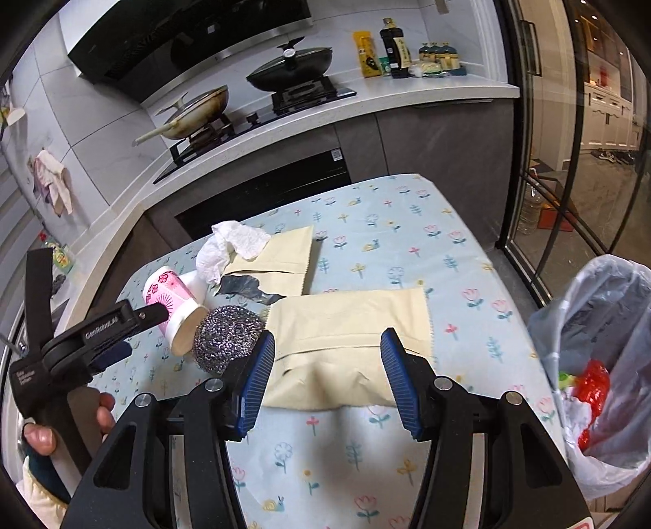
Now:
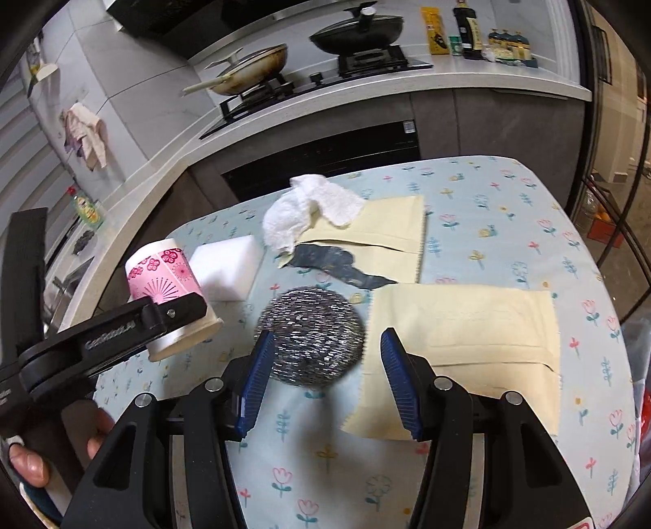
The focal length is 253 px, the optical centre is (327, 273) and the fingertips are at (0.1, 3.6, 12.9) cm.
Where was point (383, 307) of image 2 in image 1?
[274, 316]
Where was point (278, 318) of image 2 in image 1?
[206, 330]
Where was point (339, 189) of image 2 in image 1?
[248, 229]
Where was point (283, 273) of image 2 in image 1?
[216, 300]
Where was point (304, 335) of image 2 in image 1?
[221, 340]
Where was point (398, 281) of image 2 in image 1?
[288, 296]
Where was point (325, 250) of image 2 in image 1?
[241, 279]
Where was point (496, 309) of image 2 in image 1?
[355, 307]
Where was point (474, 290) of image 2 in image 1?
[341, 295]
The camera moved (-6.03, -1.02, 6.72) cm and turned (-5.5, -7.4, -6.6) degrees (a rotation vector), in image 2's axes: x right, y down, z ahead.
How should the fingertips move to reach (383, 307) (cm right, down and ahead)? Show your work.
Same point in image 1: (274, 316)
Lens distortion: small
With the camera's turn undone = (274, 316) rotated by (5.5, 7.4, 6.6) degrees = (305, 286)
Shift in x = 305 − 383 = -78 px
Pixels from centre = 305 − 327 = -22 px
Depth = (focal length × move right − pixels from centre × move ahead) / shift = (253 × (-6.03) − (-22) × 6.72) / (-78) = (-1525.59 − (-147.84)) / (-78) = -1377.75 / (-78) = 17.7 cm
Right of the camera = (x − centre x) × depth / focal length = (383 − 327) × 17.7 / 253 = 3.9 cm
Down from the camera = (y − centre y) × depth / focal length = (307 − 273) × 17.7 / 253 = 2.4 cm
From the fingertips = (right, down, depth) − fingertips = (3.9, 2.4, 17.7) − (0.1, 3.6, 12.9) = (3.8, -1.2, 4.8) cm
Between the fingers? no
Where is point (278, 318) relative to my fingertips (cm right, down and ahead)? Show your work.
Same point in image 1: (206, 330)
Lens distortion: too large to triangulate
Estimated depth ≈ 17.6 cm
Right of the camera = (x − centre x) × depth / focal length = (278 − 327) × 17.6 / 253 = -3.4 cm
Down from the camera = (y − centre y) × depth / focal length = (318 − 273) × 17.6 / 253 = 3.1 cm
From the fingertips = (right, down, depth) − fingertips = (-3.4, 3.1, 17.6) − (0.1, 3.6, 12.9) = (-3.5, -0.5, 4.7) cm
Between the fingers? no
